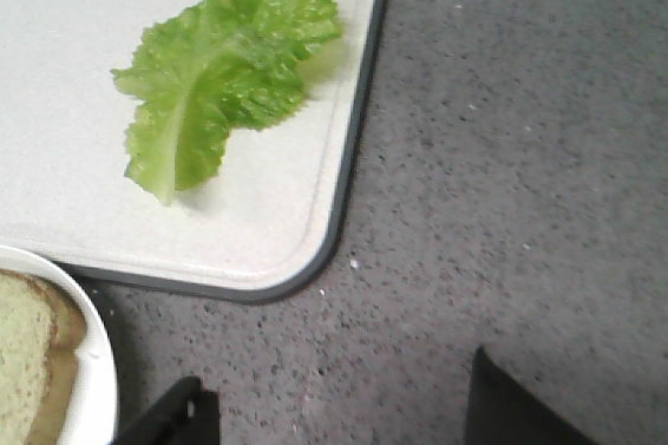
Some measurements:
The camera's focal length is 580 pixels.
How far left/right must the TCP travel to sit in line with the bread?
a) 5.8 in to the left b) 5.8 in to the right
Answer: a
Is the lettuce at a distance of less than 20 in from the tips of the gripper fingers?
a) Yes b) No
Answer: a
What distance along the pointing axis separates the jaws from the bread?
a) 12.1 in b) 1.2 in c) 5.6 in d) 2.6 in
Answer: c
